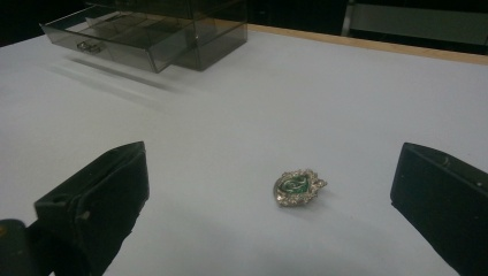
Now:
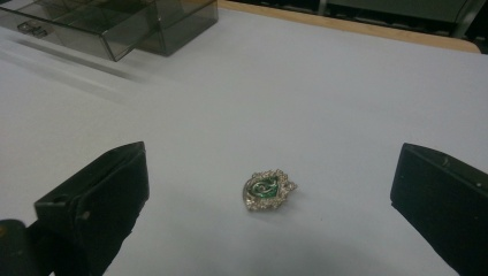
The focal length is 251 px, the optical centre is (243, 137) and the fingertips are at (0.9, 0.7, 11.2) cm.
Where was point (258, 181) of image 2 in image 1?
[289, 179]
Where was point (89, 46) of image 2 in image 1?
[135, 60]
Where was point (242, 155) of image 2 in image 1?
[272, 157]
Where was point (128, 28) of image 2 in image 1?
[168, 45]
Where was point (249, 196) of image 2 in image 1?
[279, 192]
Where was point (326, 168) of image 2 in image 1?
[355, 169]
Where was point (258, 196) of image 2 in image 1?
[289, 192]
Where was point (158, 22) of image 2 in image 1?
[195, 40]
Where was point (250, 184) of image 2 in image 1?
[280, 182]
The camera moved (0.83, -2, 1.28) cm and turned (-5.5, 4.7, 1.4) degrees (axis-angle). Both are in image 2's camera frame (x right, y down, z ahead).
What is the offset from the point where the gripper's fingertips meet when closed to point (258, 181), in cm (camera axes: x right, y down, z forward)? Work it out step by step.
Match in image 1: (289, 179)
Lens distortion: small
With the camera's turn undone = (289, 179) rotated by (5.5, -4.7, -1.4) degrees = (268, 153)
Disparity in y = 153 - 181 = -28 px
Pixels from centre = 153 - 137 = 16 px
Depth = (focal length * move down - pixels from centre * move ahead) / disparity = (251 * (-2) - 16 * 1.28) / (-28) = (-502 - 20.48) / (-28) = -522.48 / (-28) = 18.7 cm
Right of the camera = (x - centre x) * depth / focal length = (258 - 243) * 18.7 / 251 = 1.1 cm
Down from the camera = (y - centre y) * depth / focal length = (181 - 137) * 18.7 / 251 = 3.3 cm
From the fingertips = (right, down, depth) - fingertips = (1.1, 3.3, 18.7) - (0.9, 0.7, 11.2) = (0.2, 2.6, 7.5) cm
Is that point where the fingertips would close? no
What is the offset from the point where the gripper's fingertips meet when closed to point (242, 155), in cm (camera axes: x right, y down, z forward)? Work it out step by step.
Match in image 1: (272, 157)
Lens distortion: small
With the camera's turn undone = (272, 157) rotated by (5.5, -4.7, -1.4) degrees = (251, 132)
Disparity in y = 132 - 155 = -23 px
Pixels from centre = 132 - 137 = -5 px
Depth = (focal length * move down - pixels from centre * move ahead) / disparity = (251 * (-2) - (-5) * 1.28) / (-23) = (-502 - (-6.4)) / (-23) = -495.6 / (-23) = 21.5 cm
Right of the camera = (x - centre x) * depth / focal length = (242 - 243) * 21.5 / 251 = -0.1 cm
Down from the camera = (y - centre y) * depth / focal length = (155 - 137) * 21.5 / 251 = 1.5 cm
From the fingertips = (right, down, depth) - fingertips = (-0.1, 1.5, 21.5) - (0.9, 0.7, 11.2) = (-1.0, 0.8, 10.3) cm
Is that point where the fingertips would close? no
